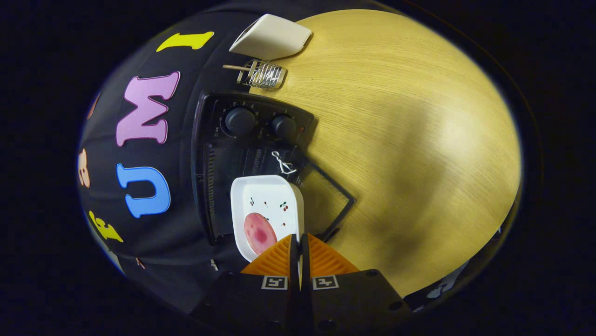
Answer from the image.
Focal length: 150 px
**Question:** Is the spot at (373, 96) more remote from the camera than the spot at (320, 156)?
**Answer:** no

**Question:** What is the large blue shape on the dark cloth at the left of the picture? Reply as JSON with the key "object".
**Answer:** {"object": "letter U"}

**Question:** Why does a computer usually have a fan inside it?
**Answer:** A fan moves hot air away from the parts so they don't overheat.

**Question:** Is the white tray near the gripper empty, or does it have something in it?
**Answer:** It has something in it.

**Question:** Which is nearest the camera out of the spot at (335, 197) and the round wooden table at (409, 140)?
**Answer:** the round wooden table at (409, 140)

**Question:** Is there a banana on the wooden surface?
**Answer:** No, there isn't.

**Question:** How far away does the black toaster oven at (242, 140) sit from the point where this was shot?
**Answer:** 7.2 in

